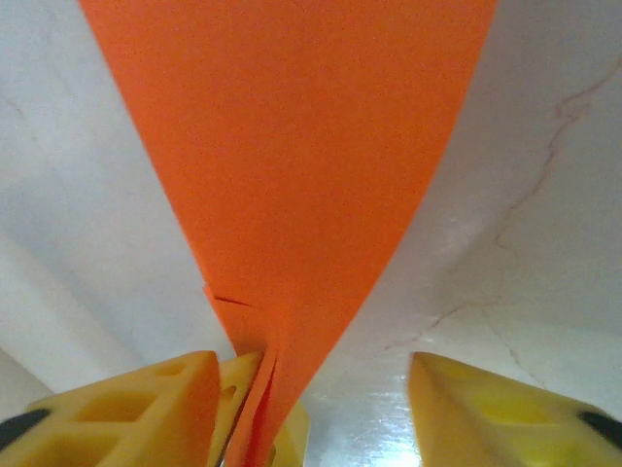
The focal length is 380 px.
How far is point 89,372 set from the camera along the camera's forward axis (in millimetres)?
354

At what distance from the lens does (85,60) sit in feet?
0.34

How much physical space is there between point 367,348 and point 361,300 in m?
0.02

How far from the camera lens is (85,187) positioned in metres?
0.14

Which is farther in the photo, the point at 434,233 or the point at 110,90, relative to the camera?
the point at 110,90

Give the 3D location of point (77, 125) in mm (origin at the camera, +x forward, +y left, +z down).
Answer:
(123, 75, -35)

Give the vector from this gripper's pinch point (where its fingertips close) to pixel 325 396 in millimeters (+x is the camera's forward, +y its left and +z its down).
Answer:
(63, -5, 33)

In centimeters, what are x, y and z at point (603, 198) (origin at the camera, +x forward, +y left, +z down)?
(6.4, -5.0, -0.6)

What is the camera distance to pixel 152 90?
0.10m

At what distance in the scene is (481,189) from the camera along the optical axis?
73mm

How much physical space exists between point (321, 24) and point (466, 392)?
72 mm

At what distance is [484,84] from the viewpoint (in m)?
0.06

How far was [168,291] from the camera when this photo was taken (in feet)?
0.55

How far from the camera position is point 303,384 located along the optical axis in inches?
5.78

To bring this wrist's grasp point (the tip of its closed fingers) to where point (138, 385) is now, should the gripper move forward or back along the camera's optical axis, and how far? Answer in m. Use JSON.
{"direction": "back", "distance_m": 0.022}

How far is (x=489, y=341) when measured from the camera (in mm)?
96

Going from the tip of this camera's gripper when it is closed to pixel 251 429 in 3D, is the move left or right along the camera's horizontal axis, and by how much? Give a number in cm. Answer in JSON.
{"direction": "left", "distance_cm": 2.0}

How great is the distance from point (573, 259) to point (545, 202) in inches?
0.54

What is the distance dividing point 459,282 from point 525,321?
0.02 meters

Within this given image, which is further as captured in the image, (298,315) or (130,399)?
(298,315)

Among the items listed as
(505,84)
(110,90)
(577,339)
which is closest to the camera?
(505,84)

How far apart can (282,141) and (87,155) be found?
0.274 feet

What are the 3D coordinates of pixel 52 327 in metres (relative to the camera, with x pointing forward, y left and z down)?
(0.313, 0.212, 0.078)

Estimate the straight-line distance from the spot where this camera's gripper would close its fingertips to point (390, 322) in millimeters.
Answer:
28

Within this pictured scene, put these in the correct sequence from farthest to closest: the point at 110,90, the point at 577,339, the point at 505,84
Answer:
the point at 110,90 > the point at 577,339 > the point at 505,84

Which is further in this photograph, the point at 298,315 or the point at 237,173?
the point at 298,315
